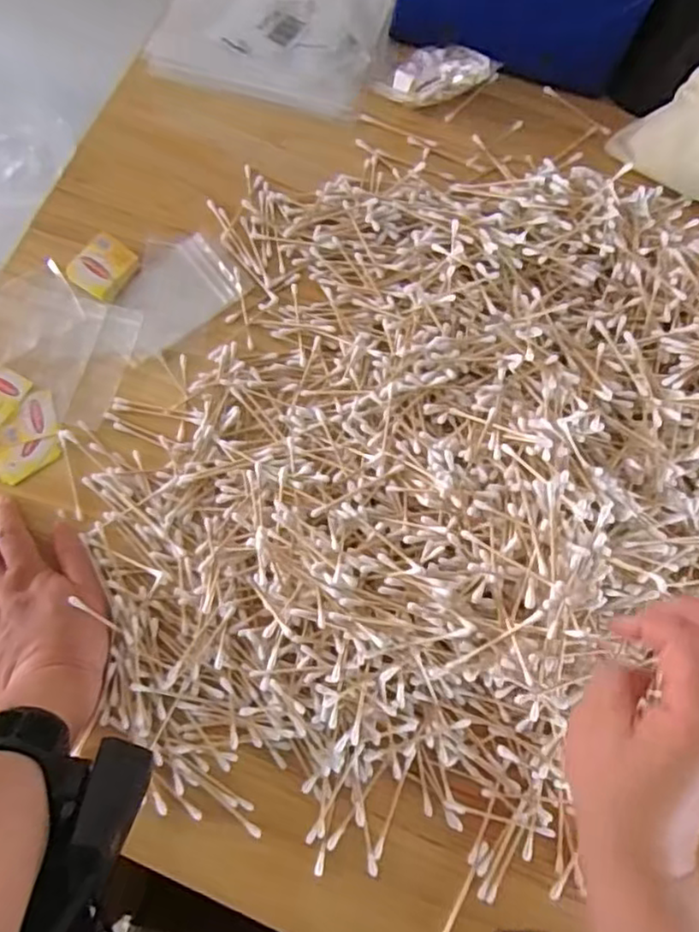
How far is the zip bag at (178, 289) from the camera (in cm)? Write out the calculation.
Opposite edges: (132, 351), (239, 277)
Physical size ≈ 10.4 cm
Size in the image = √((239 − 132)² + (351 − 277)²) = 130 px
Focal length ≈ 630 px
Distance = focal length × physical size / size in the image = 630 × 10.4 / 130 = 50.4 cm
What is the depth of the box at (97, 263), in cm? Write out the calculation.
Opposite edges: (121, 242), (84, 293)
Physical size ≈ 5.1 cm
Size in the image = √((121 − 84)² + (293 − 242)²) = 63 px
Distance = focal length × physical size / size in the image = 630 × 5.1 / 63 = 51.0 cm
